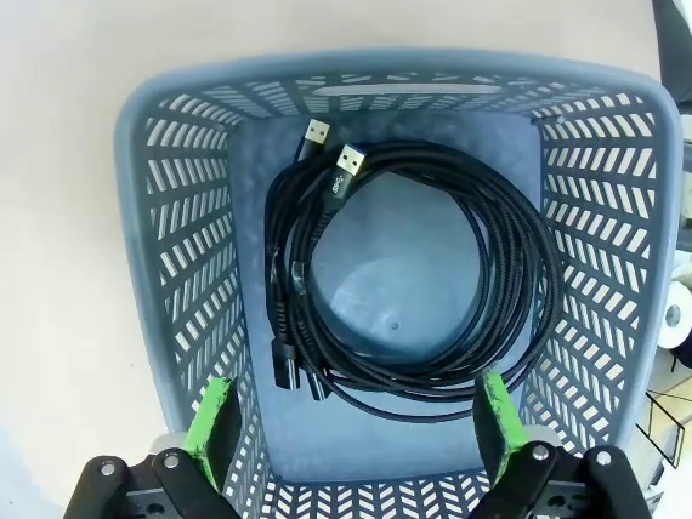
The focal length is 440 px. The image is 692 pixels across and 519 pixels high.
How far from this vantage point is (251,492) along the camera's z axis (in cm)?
26.8

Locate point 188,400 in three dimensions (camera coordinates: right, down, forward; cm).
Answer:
(-7.0, 6.3, 18.0)

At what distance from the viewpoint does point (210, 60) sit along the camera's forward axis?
0.24m

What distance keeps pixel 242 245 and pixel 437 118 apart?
5.72 inches

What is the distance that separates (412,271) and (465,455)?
16.7 cm

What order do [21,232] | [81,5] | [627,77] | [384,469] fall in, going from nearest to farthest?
[627,77]
[81,5]
[21,232]
[384,469]

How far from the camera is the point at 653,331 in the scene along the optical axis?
164 mm

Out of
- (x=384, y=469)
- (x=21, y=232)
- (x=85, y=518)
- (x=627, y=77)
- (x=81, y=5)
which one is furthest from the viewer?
(x=384, y=469)

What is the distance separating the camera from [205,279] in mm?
215

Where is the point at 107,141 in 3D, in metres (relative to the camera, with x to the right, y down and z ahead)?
(-0.158, -0.079, 0.255)

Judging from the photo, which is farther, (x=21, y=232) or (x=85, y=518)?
(x=21, y=232)

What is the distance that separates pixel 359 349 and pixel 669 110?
23.5cm

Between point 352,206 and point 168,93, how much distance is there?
15.0 cm

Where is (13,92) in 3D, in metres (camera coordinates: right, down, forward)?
(-0.246, -0.123, 0.241)

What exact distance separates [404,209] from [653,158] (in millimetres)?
152

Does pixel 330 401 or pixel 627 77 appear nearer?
pixel 627 77

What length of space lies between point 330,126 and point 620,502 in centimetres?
23.7

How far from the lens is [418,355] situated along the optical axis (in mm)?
298

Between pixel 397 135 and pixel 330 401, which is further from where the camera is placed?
pixel 330 401

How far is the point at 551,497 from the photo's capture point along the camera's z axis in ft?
0.28

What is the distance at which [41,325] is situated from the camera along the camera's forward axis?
11.36 inches

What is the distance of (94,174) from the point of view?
0.26 metres

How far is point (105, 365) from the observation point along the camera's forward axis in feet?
0.98
